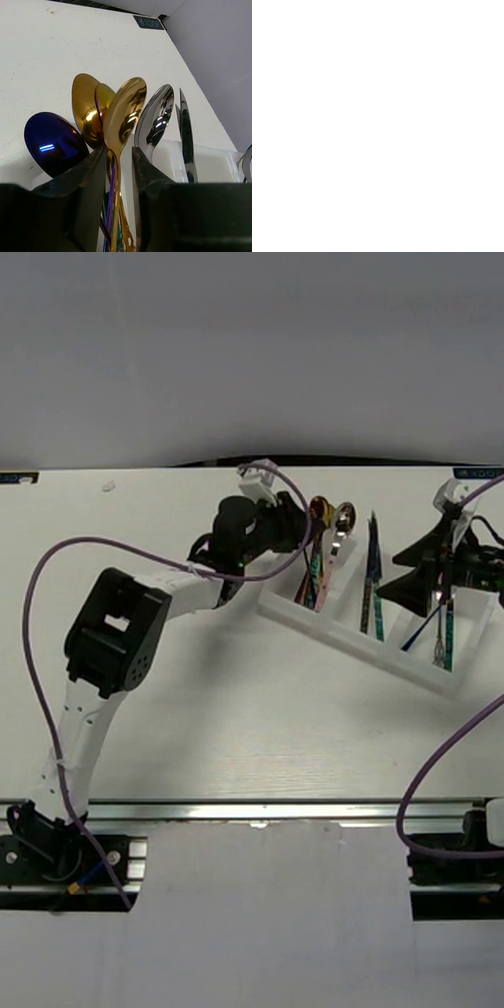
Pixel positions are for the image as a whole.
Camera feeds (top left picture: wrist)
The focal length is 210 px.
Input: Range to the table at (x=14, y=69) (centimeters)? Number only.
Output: 22.3
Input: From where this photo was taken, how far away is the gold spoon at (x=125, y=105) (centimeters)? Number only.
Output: 15.1
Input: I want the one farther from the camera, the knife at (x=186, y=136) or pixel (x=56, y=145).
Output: knife at (x=186, y=136)
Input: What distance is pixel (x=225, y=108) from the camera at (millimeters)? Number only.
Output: 558
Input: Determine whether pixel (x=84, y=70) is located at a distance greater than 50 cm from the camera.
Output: Nope
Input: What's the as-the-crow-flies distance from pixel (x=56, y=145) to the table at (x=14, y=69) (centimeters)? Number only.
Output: 14.4
